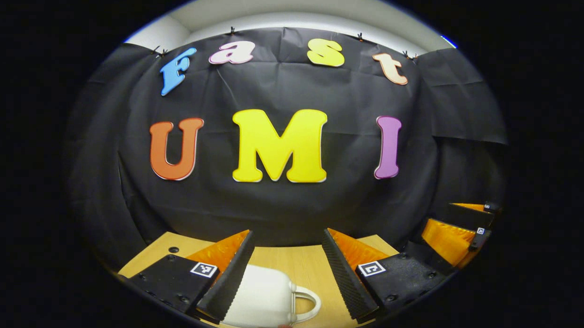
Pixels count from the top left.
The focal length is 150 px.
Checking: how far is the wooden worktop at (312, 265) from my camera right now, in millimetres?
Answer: approx. 448mm
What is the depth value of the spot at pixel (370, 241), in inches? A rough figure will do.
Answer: approx. 22in
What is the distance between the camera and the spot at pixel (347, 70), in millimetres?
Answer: approx. 524mm
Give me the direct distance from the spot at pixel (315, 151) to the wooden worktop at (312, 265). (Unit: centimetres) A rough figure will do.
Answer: approx. 49cm
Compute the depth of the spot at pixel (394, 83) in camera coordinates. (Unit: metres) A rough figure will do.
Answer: approx. 0.54m
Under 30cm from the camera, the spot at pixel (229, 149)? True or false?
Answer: false
